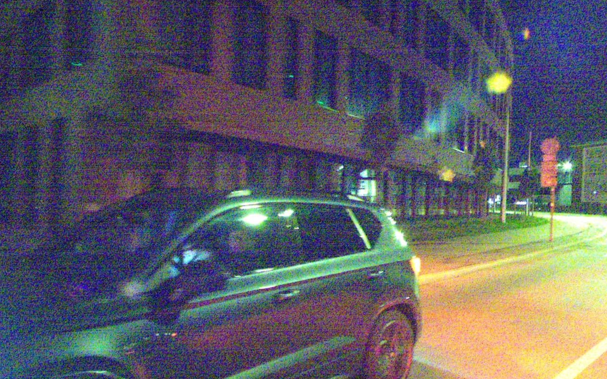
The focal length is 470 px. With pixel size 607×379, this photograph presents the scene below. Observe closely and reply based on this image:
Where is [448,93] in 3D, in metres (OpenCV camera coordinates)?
(8.40, -5.43, 29.29)

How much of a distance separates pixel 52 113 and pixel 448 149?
73.3 ft

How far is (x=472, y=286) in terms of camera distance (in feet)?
29.6

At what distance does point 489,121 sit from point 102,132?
32.1 m

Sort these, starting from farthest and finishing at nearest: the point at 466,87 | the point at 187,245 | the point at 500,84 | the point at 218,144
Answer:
the point at 500,84
the point at 466,87
the point at 218,144
the point at 187,245

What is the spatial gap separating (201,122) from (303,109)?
14.5ft

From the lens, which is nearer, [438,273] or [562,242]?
[438,273]

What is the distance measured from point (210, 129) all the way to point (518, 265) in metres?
10.2

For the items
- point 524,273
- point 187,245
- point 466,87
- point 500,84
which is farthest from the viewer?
point 500,84

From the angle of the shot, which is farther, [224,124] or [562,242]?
[562,242]

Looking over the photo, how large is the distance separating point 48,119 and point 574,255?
17.0 meters

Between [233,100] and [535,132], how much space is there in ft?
177

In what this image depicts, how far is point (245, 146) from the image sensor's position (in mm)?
18284

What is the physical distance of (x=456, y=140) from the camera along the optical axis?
31.1 m

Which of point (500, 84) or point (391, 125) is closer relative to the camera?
point (391, 125)

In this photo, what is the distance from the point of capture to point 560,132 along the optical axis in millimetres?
19161

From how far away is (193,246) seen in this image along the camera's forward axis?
3911mm

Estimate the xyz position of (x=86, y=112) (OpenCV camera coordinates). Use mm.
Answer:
(-6353, -2180, 13346)

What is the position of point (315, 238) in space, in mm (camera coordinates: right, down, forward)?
(77, 321, 3230)

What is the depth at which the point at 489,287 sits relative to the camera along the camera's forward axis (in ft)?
29.2

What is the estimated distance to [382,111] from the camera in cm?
1737

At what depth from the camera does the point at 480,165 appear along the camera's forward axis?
93.3ft

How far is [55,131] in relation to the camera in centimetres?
1512
